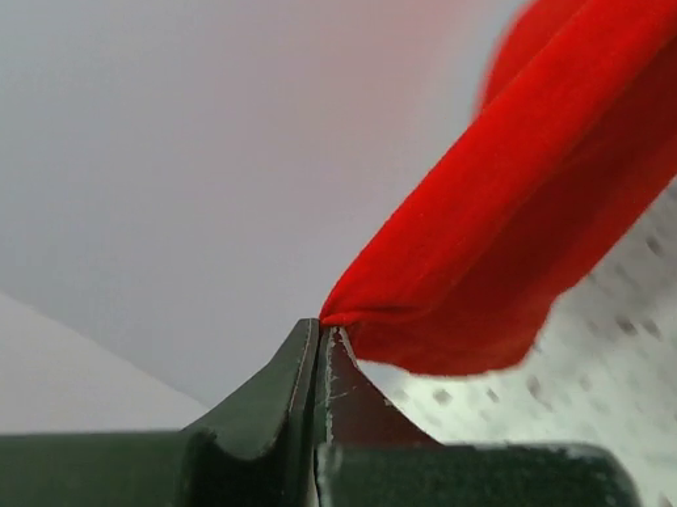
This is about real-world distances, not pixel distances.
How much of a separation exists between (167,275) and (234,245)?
0.227 feet

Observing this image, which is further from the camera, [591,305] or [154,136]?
[591,305]

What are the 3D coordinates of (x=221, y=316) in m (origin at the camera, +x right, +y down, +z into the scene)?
(-0.122, 0.065, 0.537)

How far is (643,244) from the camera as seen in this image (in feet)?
1.869

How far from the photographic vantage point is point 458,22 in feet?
1.560

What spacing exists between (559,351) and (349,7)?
0.416 metres

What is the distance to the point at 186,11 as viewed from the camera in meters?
0.389

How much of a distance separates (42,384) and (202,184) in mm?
210

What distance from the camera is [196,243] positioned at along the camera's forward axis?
488 millimetres

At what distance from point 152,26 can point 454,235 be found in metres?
0.333

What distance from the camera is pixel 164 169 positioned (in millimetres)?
444

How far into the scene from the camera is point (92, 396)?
17.68 inches

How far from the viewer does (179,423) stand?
20.68 inches

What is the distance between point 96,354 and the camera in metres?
0.494

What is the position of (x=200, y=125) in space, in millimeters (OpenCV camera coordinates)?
(-118, -110, 436)

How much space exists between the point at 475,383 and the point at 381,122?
32.3 cm

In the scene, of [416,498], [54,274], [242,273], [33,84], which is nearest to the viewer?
[416,498]

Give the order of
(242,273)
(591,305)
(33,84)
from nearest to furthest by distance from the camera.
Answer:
(33,84) → (242,273) → (591,305)

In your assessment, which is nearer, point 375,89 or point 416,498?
point 416,498

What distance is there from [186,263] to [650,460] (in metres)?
0.462

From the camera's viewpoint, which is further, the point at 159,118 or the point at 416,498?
the point at 159,118

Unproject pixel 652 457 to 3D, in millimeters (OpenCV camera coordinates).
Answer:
(282, 183, 449)

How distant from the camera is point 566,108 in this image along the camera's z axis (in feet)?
0.513
